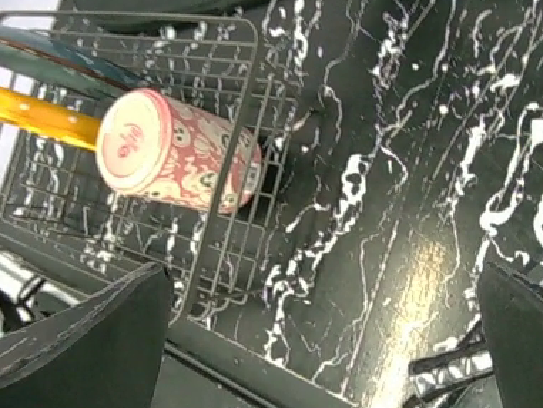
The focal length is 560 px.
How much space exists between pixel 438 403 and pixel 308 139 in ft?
0.852

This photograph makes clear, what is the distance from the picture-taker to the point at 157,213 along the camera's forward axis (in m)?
0.629

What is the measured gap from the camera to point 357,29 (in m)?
0.514

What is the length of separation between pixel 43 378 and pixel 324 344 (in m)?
0.415

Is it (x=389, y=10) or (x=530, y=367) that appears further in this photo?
(x=389, y=10)

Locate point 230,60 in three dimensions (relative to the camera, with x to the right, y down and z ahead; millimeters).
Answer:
(-42, -148, 586)

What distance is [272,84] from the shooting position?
559 millimetres

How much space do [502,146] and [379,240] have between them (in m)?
0.126

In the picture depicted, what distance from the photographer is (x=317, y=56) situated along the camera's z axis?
1.758ft

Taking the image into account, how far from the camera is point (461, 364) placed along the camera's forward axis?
365mm

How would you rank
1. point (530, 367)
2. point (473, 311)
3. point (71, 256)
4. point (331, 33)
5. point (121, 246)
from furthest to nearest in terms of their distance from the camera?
point (71, 256) → point (121, 246) → point (331, 33) → point (473, 311) → point (530, 367)

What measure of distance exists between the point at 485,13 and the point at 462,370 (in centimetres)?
28.5

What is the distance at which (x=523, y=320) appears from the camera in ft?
0.363

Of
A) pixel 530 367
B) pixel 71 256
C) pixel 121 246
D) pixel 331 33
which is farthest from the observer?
pixel 71 256

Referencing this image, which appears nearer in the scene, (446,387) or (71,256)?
(446,387)

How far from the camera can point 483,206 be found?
41.9 centimetres

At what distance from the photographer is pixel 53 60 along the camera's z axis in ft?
1.636

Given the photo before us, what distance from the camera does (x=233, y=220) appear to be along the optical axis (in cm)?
47.3

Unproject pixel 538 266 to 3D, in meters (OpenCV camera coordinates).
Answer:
(0.185, 0.043, 0.369)

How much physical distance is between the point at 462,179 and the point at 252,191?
7.48 inches

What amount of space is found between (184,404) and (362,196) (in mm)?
275

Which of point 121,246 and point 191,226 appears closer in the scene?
point 191,226

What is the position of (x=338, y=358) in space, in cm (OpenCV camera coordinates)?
(5.8, 13.2, 47.2)
